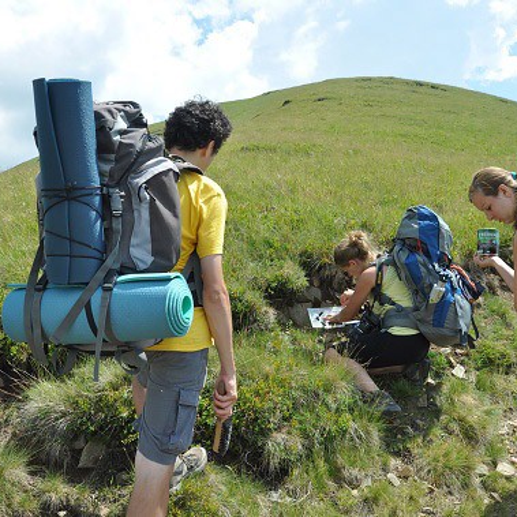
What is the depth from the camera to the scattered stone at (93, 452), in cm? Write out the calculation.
Opposite edges: (91, 440), (91, 468)
Real span parallel to the image plane ≈ 22.8 cm
Apparent span = 468 - 440 = 28 px
Focal length ≈ 500 px
Distance = focal length * real span / apparent span = 500 * 22.8 / 28 = 407.1 cm
